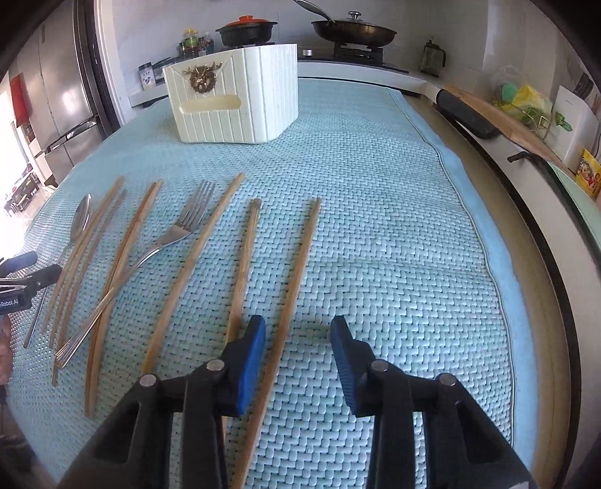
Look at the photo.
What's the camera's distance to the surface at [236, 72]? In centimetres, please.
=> 17.6 centimetres
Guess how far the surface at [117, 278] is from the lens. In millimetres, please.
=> 140 millimetres
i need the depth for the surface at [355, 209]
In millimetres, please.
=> 183 millimetres
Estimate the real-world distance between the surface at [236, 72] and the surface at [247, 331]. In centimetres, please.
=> 24.5 centimetres
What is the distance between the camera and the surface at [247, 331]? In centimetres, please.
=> 10.4 centimetres
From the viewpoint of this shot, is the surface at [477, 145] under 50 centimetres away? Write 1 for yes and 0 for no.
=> 1
